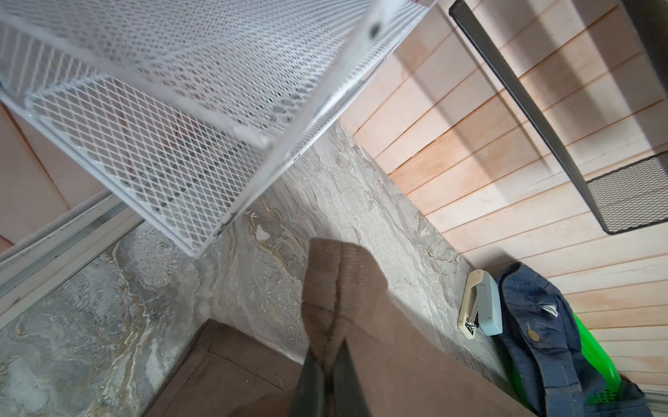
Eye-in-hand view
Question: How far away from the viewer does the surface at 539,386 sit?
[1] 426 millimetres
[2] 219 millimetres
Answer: 1

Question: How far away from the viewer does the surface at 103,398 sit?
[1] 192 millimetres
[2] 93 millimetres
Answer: 1

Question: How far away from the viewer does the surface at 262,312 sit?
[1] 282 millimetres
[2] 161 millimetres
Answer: 1

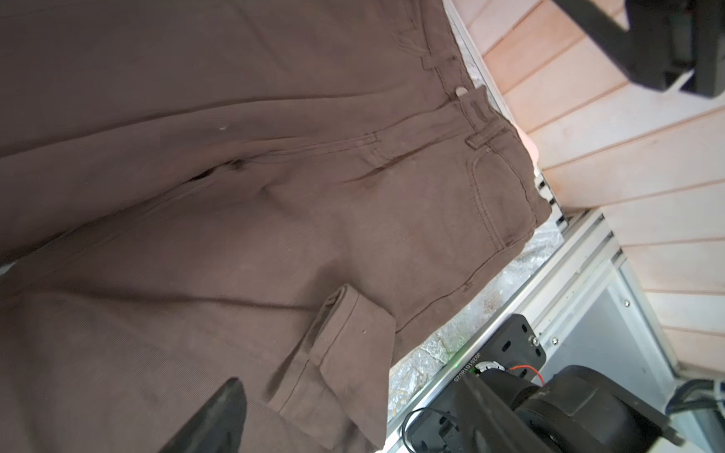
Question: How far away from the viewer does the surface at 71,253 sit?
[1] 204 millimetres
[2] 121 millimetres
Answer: 1

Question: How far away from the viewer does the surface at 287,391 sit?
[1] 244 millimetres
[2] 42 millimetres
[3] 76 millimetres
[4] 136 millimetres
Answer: 1

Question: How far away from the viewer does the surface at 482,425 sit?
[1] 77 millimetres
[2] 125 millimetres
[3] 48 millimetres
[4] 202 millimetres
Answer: 1

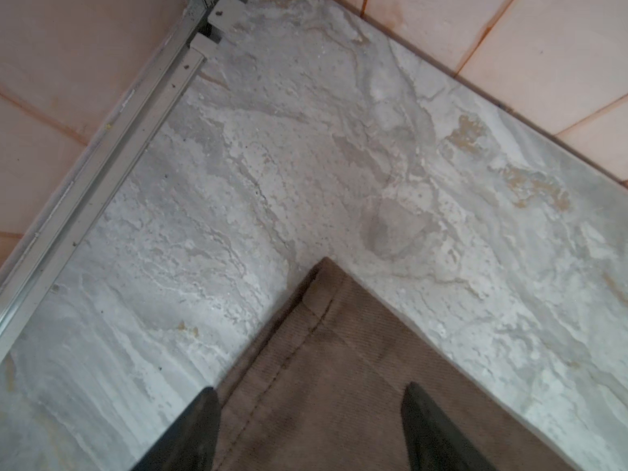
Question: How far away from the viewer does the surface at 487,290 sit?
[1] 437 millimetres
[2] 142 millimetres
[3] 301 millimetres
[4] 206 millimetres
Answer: 2

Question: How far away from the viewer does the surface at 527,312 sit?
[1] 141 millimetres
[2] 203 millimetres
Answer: 1

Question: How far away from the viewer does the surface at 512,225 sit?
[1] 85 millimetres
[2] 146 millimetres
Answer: 2

